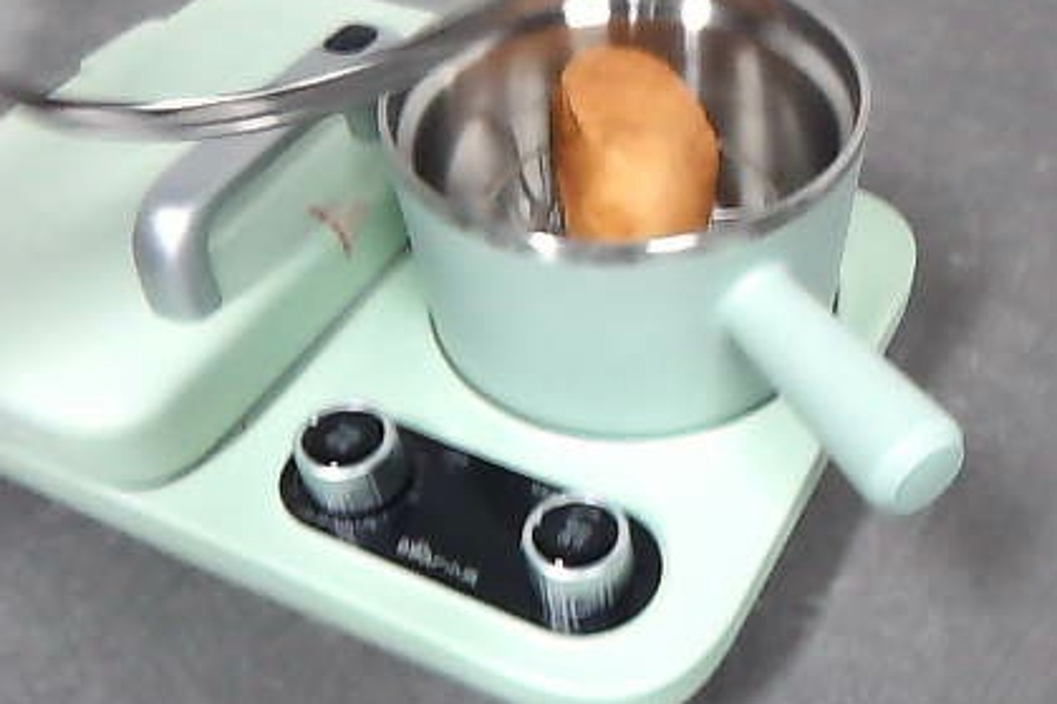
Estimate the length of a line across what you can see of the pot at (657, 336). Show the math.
True size: about 14.5 cm
Opposite edges: (433, 319), (849, 208)
Size in pixels = sqrt((849 - 433)^2 + (319 - 208)^2) = 431 px
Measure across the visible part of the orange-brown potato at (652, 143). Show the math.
True size: about 5.3 cm
Opposite edges: (553, 143), (717, 143)
Size in pixels = 717 - 553 = 164 px
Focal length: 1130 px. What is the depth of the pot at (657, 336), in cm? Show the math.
Depth = focal length * true size / size in pixels = 1130 * 14.5 / 431 = 38.0 cm
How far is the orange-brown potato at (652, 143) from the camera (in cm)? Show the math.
Depth = focal length * true size / size in pixels = 1130 * 5.3 / 164 = 36.5 cm
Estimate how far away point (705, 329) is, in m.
0.347
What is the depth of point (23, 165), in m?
0.435
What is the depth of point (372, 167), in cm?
43.1
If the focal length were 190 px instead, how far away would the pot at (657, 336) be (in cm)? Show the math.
Depth = focal length * true size / size in pixels = 190 * 14.5 / 431 = 6.4 cm
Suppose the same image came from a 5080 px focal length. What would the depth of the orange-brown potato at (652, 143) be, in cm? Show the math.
Depth = focal length * true size / size in pixels = 5080 * 5.3 / 164 = 164.2 cm
